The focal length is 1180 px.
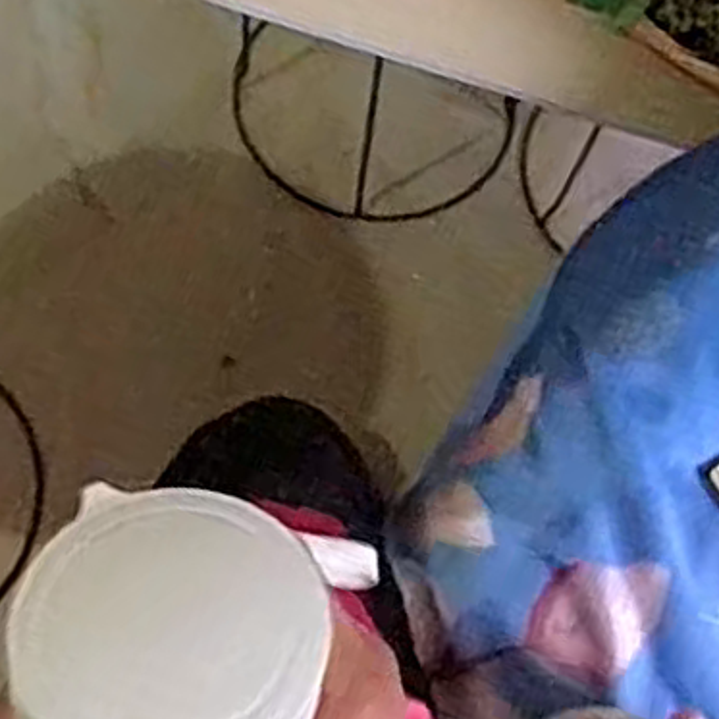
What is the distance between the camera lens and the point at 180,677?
28.0 cm

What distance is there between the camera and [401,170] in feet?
4.575

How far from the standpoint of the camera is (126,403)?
4.411 feet

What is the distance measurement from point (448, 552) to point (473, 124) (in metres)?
0.818

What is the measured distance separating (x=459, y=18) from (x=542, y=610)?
51.8 cm

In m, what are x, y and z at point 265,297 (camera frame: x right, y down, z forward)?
(-0.108, -0.071, 1.372)

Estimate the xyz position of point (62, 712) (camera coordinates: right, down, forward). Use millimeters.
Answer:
(-66, 79, 272)

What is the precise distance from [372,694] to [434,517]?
1.282 ft

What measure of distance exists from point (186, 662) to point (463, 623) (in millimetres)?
408

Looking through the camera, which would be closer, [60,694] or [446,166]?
[60,694]

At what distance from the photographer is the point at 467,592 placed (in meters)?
0.679

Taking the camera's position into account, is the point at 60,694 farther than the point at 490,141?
No

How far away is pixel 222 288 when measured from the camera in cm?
137.4

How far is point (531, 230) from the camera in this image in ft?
4.497

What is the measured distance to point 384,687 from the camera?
32.5cm

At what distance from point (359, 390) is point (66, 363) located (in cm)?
33.0

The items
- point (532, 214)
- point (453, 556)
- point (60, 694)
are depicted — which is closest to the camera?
point (60, 694)

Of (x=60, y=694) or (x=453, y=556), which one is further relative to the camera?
(x=453, y=556)

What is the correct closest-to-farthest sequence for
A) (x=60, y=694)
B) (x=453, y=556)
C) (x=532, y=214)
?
(x=60, y=694) → (x=453, y=556) → (x=532, y=214)

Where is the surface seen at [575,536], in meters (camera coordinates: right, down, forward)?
(0.125, 0.102, 0.676)

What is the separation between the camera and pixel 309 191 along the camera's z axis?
139.2 cm

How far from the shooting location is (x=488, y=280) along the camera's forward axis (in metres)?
1.358

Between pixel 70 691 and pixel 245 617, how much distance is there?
0.138 feet
